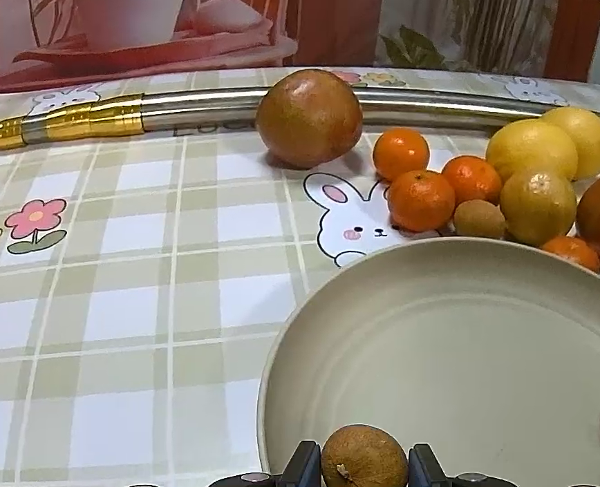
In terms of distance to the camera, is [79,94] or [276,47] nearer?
[79,94]

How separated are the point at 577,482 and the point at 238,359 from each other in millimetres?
151

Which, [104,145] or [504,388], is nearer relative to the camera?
[504,388]

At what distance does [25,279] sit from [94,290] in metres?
0.05

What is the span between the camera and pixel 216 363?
0.22 m

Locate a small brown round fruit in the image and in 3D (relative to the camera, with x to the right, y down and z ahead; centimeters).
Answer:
(364,468), at (1.8, 6.4, 13.8)

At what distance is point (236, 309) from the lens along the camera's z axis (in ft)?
0.79

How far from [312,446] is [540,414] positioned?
113mm

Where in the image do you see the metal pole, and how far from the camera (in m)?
(205, 105), 0.370 m

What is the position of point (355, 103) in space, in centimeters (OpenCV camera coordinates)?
(3.4, -9.1, 32.3)

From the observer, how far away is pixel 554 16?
2.271 ft

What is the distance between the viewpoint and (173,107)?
36.9 cm

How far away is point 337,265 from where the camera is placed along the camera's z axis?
10.50 inches

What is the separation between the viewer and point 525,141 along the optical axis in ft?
0.99

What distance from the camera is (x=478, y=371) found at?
0.21 metres

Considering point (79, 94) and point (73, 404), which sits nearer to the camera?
point (73, 404)

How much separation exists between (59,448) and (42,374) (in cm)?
4.1

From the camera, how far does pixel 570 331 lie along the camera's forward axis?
0.22 m

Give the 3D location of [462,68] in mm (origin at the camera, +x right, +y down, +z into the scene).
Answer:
(240, -277, 740)

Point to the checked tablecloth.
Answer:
[60,309]
